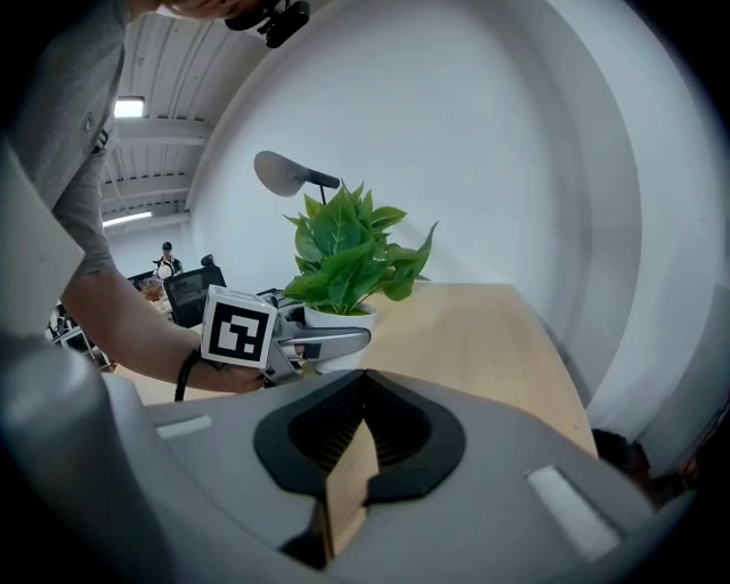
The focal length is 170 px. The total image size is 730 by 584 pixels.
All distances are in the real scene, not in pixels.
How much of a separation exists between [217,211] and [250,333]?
247.0 cm

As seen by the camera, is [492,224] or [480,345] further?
[492,224]

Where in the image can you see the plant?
(341, 253)

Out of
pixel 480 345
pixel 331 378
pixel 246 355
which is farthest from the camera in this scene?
pixel 480 345

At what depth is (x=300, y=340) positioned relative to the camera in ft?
0.616

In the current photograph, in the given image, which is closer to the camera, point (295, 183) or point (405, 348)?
point (405, 348)

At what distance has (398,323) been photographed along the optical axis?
0.379 meters

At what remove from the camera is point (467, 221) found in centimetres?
53.4

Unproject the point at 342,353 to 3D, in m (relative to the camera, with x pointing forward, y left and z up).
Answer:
(0.209, 0.029, -0.082)

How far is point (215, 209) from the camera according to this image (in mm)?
1667

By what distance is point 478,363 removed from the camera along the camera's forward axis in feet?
0.713

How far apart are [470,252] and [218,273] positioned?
5.566 ft

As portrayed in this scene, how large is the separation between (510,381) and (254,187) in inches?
66.14

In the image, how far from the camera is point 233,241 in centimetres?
152.3

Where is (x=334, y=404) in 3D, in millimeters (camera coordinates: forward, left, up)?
(73, 15, -56)

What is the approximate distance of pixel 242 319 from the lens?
0.140 m

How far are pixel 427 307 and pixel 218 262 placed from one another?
2743 millimetres

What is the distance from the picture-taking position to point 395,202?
0.646m
